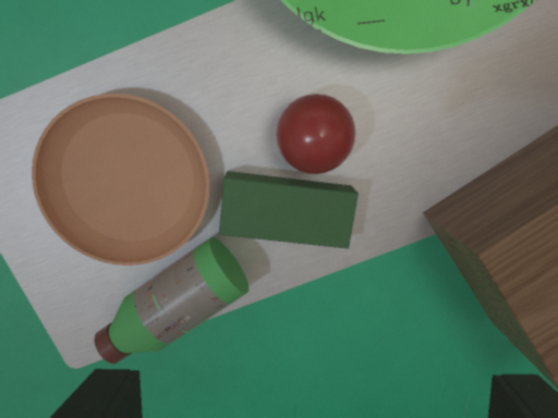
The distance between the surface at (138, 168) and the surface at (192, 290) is 4.1 in.
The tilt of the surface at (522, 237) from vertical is 90°.
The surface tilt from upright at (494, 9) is 47°.
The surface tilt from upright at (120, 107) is 43°.
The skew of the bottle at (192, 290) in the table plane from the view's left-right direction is 35°.
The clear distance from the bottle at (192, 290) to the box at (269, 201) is 0.3 in.
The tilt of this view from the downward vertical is 15°.
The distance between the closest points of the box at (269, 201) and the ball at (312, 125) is 0.4 in.
